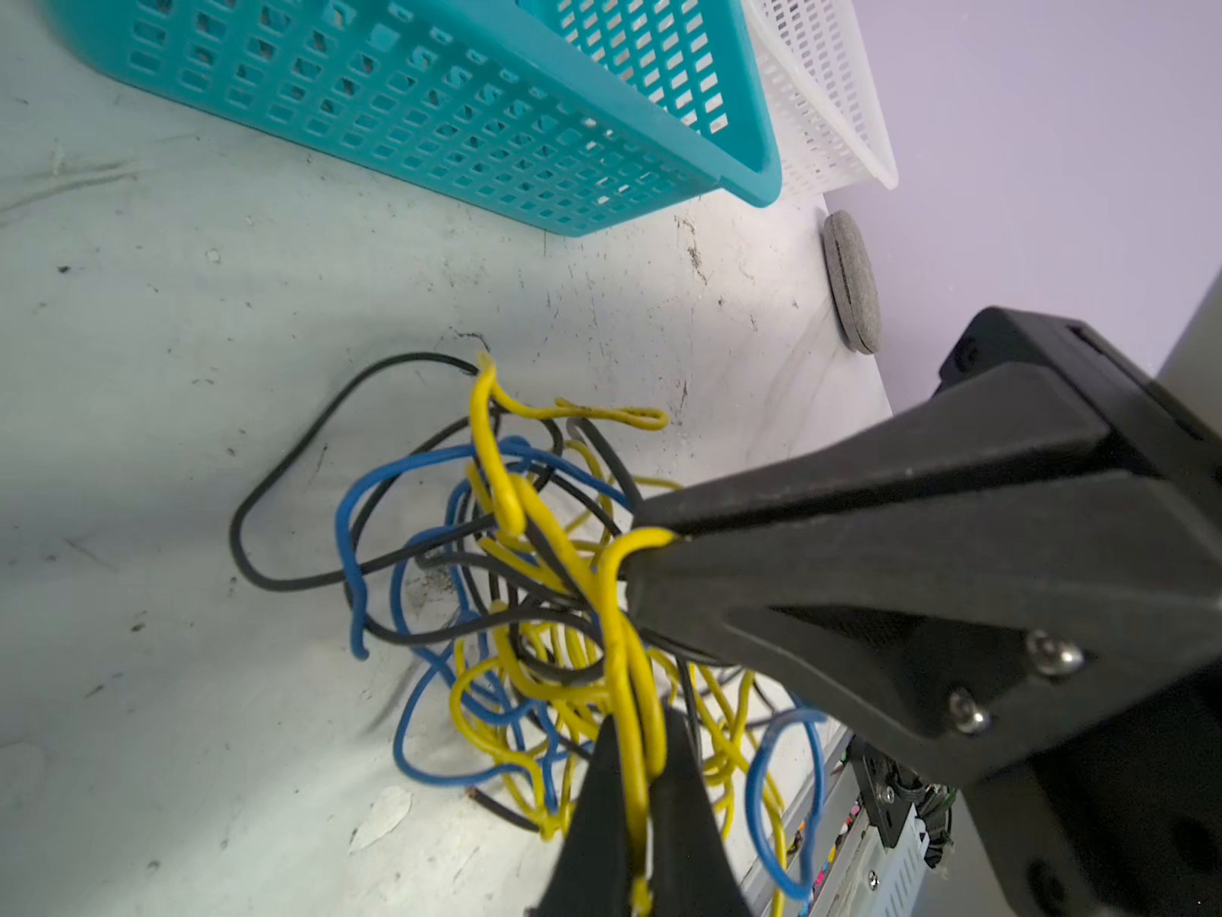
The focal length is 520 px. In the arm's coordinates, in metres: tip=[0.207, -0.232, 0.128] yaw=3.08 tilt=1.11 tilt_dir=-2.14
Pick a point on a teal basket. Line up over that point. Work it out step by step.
Teal basket: at (645, 112)
Spot straight below the gripper: (399, 735)
Gap right in the picture ≈ 0.000 m
Gap up in the picture ≈ 0.165 m
Picture right, in the arm's axes = (cos(yaw), sin(yaw)) = (cos(3.08), sin(3.08)) = (-0.998, 0.062)
Picture up, in the arm's axes = (-sin(yaw), cos(yaw)) = (-0.062, -0.998)
Move = gap right × picture right + gap up × picture up = 0.000 × (-0.998, 0.062) + 0.165 × (-0.062, -0.998) = (-0.010, -0.165) m
New position = tip + move = (0.207, -0.232) + (-0.010, -0.165) = (0.197, -0.397) m
Length of the move = √((-0.010)² + (-0.165)²) = 0.165 m
Lined up before moving (within 0.02 m)? 0.165 ≥ 0.02, so no
